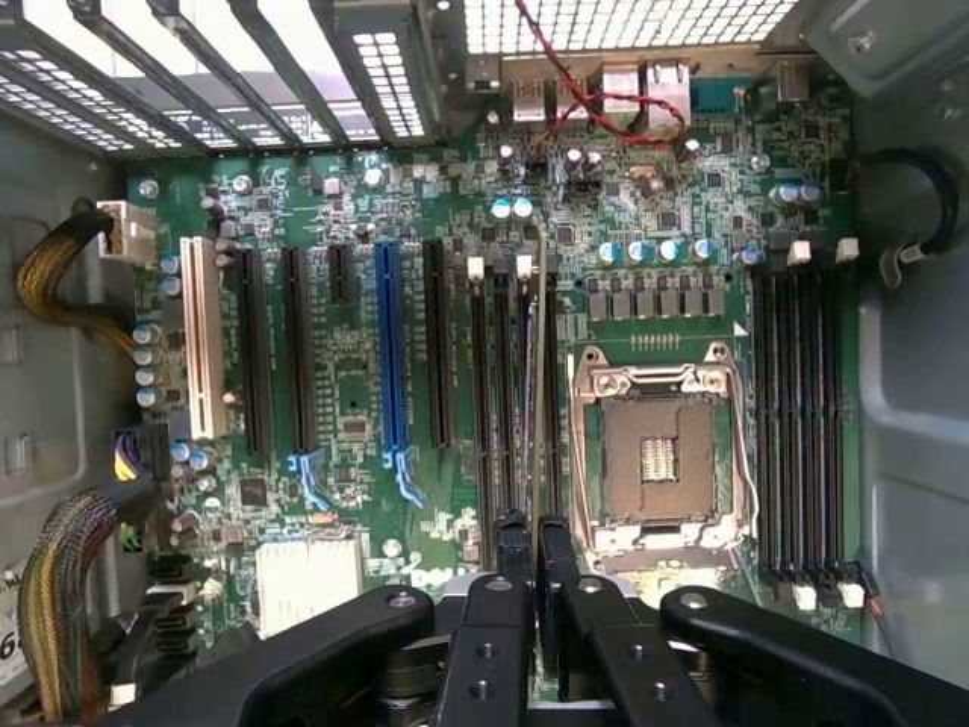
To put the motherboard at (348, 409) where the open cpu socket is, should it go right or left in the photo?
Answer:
Right
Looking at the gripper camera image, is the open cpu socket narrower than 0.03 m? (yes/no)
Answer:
No
